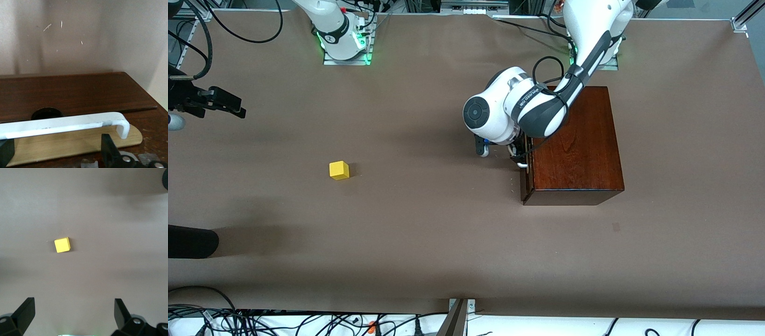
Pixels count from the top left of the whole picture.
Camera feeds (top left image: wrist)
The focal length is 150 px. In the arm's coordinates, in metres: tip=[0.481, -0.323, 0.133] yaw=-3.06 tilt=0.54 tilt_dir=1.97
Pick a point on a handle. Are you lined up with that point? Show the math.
Handle: at (39, 129)
Going straight down, the gripper lands at: (57, 137)
Error right in the image ≈ -0.016 m
Error up in the image ≈ 0.034 m
Image right, in the arm's axes = (cos(yaw), sin(yaw)) = (cos(-3.06), sin(-3.06)) = (-0.997, -0.082)
Image up, in the arm's axes = (-sin(yaw), cos(yaw)) = (0.082, -0.997)
Move = error right × image right + error up × image up = -0.016 × (-0.997, -0.082) + 0.034 × (0.082, -0.997) = (0.019, -0.033) m
New position = tip + move = (0.481, -0.323) + (0.019, -0.033) = (0.500, -0.356) m
Distance to move = √(0.019² + (-0.033)²) = 0.038 m
Lined up (within 0.02 m)? 0.038 ≥ 0.02, so no
